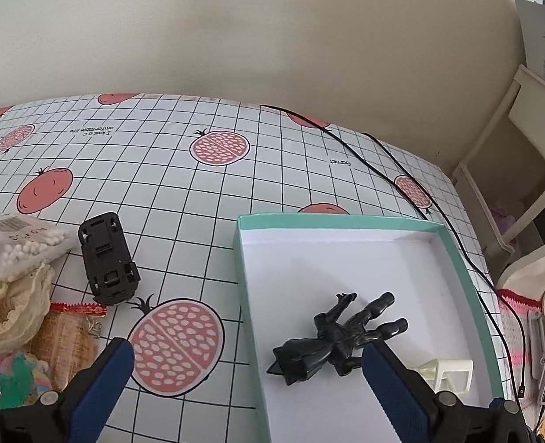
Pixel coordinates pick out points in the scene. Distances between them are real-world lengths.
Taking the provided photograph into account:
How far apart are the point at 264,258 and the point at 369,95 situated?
0.375 m

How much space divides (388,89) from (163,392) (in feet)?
1.686

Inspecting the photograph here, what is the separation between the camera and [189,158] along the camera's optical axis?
0.269 meters

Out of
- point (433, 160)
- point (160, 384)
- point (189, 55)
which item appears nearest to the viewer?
point (160, 384)

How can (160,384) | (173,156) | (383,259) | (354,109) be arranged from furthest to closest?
(354,109) > (173,156) > (383,259) > (160,384)

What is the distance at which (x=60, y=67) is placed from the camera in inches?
13.35

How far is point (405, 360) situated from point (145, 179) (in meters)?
0.283

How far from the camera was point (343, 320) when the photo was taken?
0.627 ft

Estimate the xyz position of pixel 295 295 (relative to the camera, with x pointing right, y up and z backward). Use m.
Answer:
(0.018, -0.054, -0.195)

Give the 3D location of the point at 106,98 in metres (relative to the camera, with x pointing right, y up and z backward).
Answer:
(-0.244, 0.201, -0.328)

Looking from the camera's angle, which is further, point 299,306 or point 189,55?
point 189,55

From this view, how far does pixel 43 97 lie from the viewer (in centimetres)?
37.2

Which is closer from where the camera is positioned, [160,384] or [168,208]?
[160,384]

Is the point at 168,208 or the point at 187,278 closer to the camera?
the point at 187,278

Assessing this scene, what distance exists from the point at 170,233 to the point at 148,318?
7.3 centimetres

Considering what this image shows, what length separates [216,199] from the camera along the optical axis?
0.241 meters

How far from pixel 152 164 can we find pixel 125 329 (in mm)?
168

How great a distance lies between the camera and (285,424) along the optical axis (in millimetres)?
134

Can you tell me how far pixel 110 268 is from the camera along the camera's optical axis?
5.98 inches

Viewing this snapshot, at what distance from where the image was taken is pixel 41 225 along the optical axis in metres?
0.150

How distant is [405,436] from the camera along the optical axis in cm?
5.8

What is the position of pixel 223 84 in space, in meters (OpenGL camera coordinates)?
(-0.077, 0.240, -0.420)

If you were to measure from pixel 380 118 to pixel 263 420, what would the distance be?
0.493m
